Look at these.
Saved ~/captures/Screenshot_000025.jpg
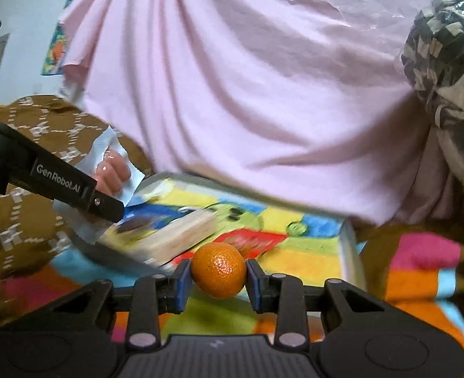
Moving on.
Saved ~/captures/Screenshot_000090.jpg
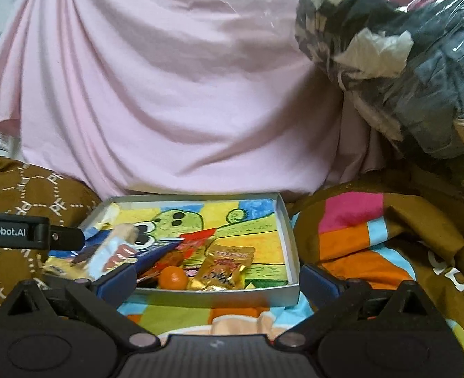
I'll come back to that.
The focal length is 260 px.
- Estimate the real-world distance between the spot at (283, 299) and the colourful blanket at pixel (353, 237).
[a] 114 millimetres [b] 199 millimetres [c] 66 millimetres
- [a]
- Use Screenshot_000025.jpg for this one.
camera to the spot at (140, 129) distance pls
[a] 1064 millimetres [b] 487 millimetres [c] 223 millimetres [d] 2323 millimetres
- [b]
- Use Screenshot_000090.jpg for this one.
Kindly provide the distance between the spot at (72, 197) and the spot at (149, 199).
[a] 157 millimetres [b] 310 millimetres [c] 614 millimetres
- [a]
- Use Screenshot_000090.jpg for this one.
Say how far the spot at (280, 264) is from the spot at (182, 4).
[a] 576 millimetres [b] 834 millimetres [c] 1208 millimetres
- [a]
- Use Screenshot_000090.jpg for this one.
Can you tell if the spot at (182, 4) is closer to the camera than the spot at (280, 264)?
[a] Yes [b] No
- [b]
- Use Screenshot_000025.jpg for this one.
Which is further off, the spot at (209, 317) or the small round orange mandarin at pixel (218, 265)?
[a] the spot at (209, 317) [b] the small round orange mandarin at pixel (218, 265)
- [a]
